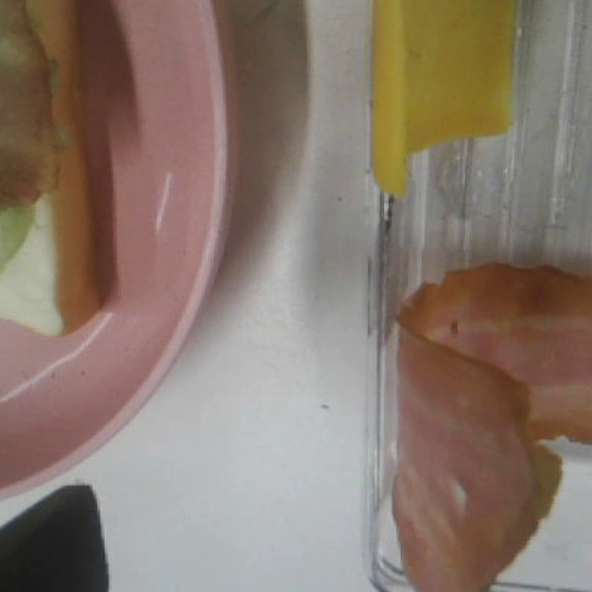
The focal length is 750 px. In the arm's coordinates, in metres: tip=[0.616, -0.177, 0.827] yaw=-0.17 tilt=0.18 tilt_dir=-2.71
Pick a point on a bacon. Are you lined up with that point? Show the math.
Bacon: at (474, 486)
Going straight down, the gripper lands at: (392, 446)
Offset right in the picture ≈ 0.016 m
Offset up in the picture ≈ 0.004 m
Picture right, in the arm's axes = (cos(yaw), sin(yaw)) = (cos(-0.17), sin(-0.17)) = (0.986, -0.169)
Picture up, in the arm's axes = (-sin(yaw), cos(yaw)) = (0.169, 0.986)
Move = offset right · picture right + offset up · picture up = 0.016 · (0.986, -0.169) + 0.004 · (0.169, 0.986) = (0.016, 0.001) m
Goal = tip + move = (0.616, -0.177) + (0.016, 0.001) = (0.632, -0.176) m
Distance to move = √(0.016² + 0.001²) = 0.016 m
Lined up (within 0.02 m)? 0.016 < 0.02, so yes
